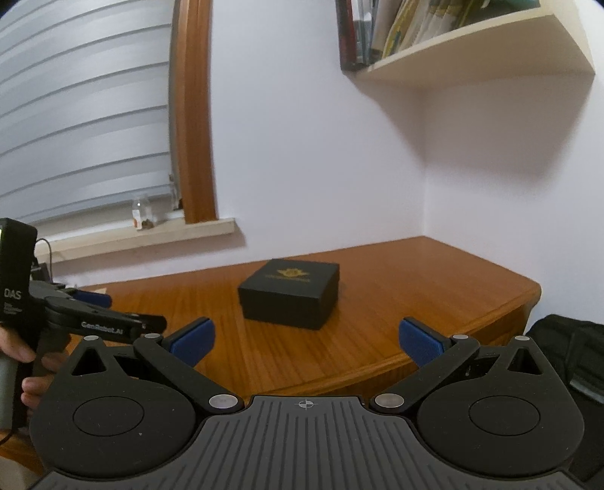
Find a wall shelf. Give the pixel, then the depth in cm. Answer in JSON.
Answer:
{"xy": [479, 52], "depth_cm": 35.0}

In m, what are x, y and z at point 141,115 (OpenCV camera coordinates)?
(-0.402, -0.331, 0.549)

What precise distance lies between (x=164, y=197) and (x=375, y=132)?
1.868 ft

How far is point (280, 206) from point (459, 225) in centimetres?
47.8

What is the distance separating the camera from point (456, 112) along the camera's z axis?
1.976 feet

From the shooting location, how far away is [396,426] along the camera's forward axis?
48 mm

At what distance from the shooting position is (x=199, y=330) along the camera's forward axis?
111 mm

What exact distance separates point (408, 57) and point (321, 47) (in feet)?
0.780

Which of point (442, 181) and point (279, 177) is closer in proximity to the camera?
point (279, 177)

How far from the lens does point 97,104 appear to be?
1.622ft

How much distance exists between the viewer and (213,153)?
58.1 cm

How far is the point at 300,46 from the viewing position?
0.562m

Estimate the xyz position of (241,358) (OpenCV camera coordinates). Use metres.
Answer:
(-0.084, 0.141, 0.345)

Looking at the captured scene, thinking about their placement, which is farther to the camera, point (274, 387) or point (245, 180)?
point (245, 180)

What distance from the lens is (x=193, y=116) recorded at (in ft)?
1.748

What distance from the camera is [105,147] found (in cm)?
53.9

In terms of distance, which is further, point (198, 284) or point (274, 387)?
point (198, 284)

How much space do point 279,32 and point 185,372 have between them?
0.732m
